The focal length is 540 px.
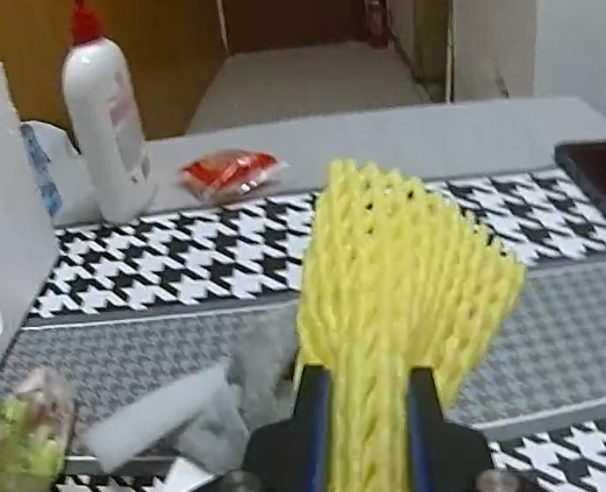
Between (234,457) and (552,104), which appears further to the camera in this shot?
(552,104)

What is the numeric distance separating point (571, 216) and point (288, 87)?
283.3 cm

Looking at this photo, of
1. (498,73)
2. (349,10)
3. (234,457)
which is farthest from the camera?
(349,10)

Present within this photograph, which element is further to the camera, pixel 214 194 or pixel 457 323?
pixel 214 194

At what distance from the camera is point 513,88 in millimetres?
1422

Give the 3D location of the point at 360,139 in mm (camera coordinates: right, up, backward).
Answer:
(54, 102, -504)

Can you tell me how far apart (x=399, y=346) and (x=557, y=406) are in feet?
0.527

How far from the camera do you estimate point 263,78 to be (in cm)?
324.3

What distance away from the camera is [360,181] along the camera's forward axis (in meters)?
0.157

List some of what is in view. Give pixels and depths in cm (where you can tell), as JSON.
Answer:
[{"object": "grey cloth", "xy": [260, 358]}, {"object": "pump bottle", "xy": [103, 120], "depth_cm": 38.3}, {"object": "yellow foam net sleeve", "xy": [396, 278]}, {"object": "green wrapper", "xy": [24, 437], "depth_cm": 22.2}, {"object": "red packet", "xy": [230, 173], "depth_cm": 42.6}]

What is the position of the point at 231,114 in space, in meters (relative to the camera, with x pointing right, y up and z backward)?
(-0.387, 0.689, -2.766)

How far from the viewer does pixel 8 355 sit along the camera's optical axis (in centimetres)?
31.4

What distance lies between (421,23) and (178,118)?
4.460ft

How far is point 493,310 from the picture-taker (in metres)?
0.138

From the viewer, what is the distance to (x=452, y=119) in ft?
1.698

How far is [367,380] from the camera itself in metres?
0.113

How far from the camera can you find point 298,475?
3.30 inches

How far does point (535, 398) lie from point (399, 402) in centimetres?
16.3
